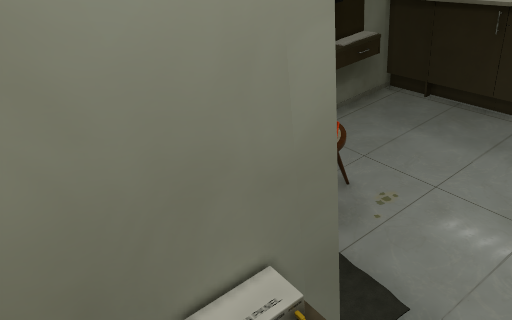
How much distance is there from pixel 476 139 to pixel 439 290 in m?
1.615

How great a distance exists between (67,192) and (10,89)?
18.6 cm

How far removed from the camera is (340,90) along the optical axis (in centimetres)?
384.4

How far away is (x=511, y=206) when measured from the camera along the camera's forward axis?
95.27 inches

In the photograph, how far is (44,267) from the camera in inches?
27.41

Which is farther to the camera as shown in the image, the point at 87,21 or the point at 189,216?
the point at 189,216

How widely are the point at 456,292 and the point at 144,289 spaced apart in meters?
1.654

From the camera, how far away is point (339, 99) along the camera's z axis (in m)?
3.880

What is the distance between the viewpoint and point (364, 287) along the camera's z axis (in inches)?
79.53

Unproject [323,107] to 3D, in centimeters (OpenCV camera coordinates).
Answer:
(16.0, -12.4, 96.7)

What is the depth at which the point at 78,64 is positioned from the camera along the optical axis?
61.5cm

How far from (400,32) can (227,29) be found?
11.648ft

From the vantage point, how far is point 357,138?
335.0 centimetres

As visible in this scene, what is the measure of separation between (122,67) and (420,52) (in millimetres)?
3654

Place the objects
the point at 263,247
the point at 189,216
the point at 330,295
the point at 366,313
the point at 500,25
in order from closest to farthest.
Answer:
the point at 189,216 < the point at 263,247 < the point at 330,295 < the point at 366,313 < the point at 500,25

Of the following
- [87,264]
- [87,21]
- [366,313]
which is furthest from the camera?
[366,313]

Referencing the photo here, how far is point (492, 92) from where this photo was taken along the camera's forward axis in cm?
335.8

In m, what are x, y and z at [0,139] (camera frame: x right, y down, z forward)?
(-0.368, -0.030, 0.589)

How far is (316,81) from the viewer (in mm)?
923

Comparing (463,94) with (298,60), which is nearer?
(298,60)

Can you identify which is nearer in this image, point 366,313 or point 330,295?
point 330,295

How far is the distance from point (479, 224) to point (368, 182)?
72.2cm

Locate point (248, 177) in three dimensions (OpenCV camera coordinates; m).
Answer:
(-0.017, 0.039, 0.903)
